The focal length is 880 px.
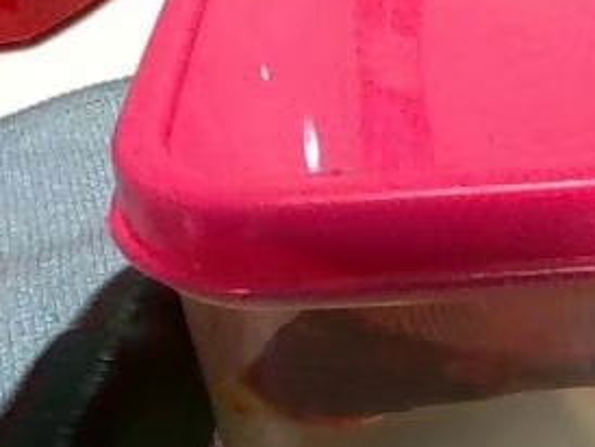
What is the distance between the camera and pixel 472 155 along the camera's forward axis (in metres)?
0.063

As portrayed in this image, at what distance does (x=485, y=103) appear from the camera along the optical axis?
0.071 metres

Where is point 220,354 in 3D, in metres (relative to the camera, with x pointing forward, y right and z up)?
(0.076, -0.006, -0.011)

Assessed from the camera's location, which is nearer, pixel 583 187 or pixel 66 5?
pixel 583 187

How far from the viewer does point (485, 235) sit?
59 mm

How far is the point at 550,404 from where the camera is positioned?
0.250 feet

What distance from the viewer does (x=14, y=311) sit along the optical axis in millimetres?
145

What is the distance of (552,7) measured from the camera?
0.088 meters

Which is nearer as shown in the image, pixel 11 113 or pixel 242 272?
pixel 242 272

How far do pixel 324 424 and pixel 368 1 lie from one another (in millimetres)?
44

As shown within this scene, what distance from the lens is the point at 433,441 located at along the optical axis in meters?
0.080

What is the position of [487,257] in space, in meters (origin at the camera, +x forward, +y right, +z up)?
(0.060, 0.013, -0.002)

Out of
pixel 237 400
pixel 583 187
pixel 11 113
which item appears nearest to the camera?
pixel 583 187

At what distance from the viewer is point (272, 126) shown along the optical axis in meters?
0.070

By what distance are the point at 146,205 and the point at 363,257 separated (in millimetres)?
16

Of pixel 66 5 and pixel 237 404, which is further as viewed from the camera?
pixel 66 5

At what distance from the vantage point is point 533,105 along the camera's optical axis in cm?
6.9

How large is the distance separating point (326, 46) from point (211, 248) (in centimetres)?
3.0

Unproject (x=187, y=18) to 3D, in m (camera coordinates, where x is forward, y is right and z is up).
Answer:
(0.090, -0.011, 0.020)

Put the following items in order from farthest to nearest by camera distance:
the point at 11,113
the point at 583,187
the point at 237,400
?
the point at 11,113, the point at 237,400, the point at 583,187

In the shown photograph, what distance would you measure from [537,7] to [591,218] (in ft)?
0.123

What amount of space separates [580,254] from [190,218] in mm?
27
